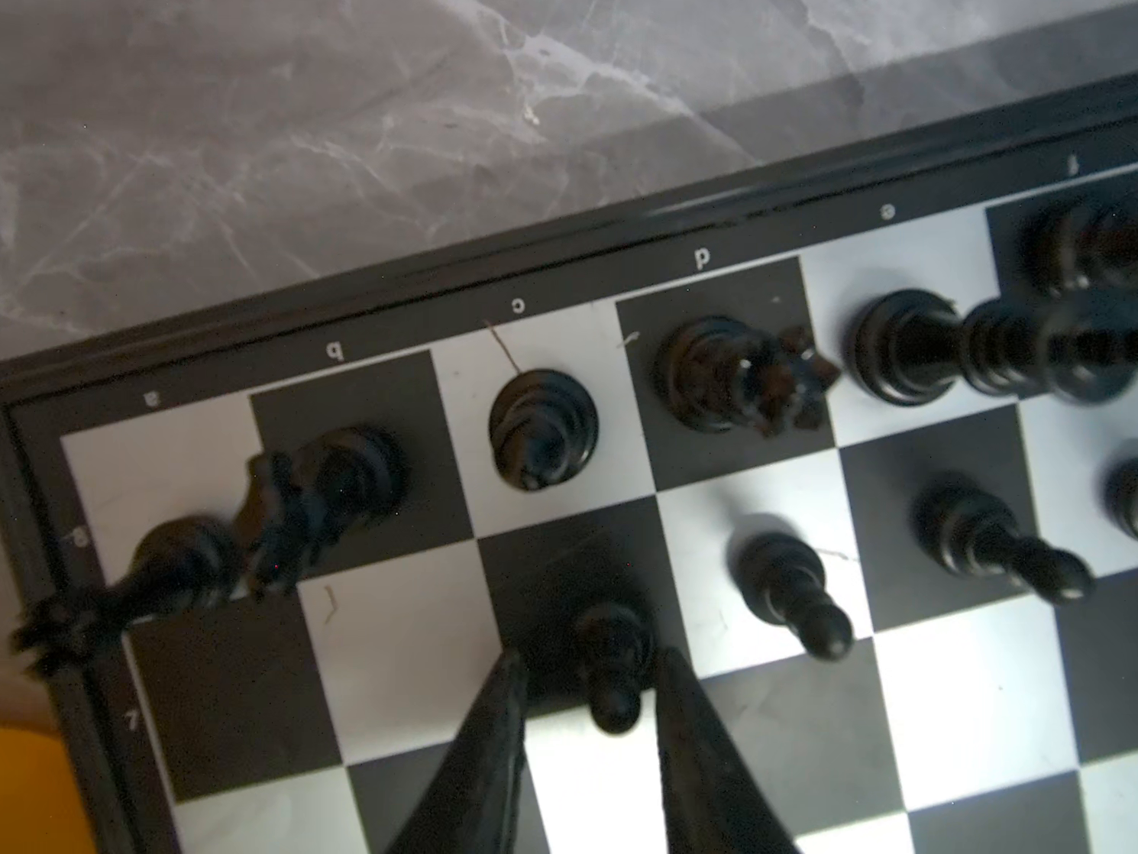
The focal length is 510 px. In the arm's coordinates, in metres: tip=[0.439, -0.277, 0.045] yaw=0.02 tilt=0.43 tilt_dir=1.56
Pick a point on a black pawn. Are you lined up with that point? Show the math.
Black pawn: at (614, 671)
Spot straight below the gripper: (589, 683)
Offset right in the image ~ 0.004 m
Offset up in the image ~ 0.008 m
Image right, in the arm's axes = (cos(yaw), sin(yaw)) = (cos(0.02), sin(0.02)) = (1.000, 0.020)
Image up, in the arm's axes = (-sin(yaw), cos(yaw)) = (-0.020, 1.000)
Move = offset right * image right + offset up * image up = 0.004 * (1.000, 0.020) + 0.008 * (-0.020, 1.000) = (0.004, 0.008) m
Target = tip + move = (0.439, -0.277) + (0.004, 0.008) = (0.443, -0.269) m
Distance to move = sqrt(0.004**2 + 0.008**2) = 0.009 m
Lined up (within 0.02 m)? 0.009 < 0.02, so yes
